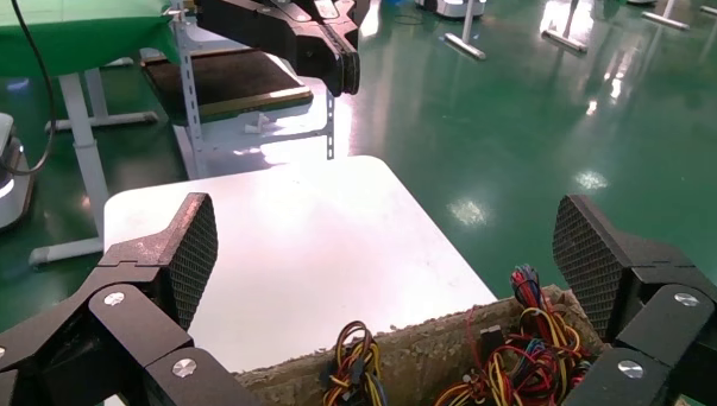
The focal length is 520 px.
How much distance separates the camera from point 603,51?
366.6cm

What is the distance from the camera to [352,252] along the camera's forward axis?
885mm

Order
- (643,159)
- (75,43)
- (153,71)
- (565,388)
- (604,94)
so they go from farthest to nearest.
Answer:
(604,94)
(643,159)
(153,71)
(75,43)
(565,388)

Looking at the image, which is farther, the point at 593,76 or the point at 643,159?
the point at 593,76

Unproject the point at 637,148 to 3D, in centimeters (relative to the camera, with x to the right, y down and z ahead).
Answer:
(138.9, -27.2, 257.5)

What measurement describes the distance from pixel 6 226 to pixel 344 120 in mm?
1562

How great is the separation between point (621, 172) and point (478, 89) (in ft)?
3.251

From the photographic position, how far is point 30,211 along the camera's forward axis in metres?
1.863

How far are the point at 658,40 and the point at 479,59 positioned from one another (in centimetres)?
155.1

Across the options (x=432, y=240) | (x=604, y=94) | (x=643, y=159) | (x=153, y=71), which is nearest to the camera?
(x=432, y=240)

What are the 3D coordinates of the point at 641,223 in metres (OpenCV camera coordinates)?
(1.129, 0.081, 2.082)

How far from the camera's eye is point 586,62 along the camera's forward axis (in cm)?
347.9

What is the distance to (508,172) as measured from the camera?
2348 millimetres

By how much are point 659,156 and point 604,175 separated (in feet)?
1.316

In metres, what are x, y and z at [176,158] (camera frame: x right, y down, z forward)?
(-0.764, -0.189, 2.158)

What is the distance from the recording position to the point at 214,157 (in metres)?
1.699

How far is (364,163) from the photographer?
1.107 metres

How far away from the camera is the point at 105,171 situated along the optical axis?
2.070 m

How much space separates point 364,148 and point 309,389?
6.947 feet

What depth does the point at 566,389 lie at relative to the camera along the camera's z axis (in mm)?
394

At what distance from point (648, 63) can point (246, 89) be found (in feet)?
9.799

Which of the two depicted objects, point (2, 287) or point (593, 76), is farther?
point (593, 76)

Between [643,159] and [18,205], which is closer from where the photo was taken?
[18,205]
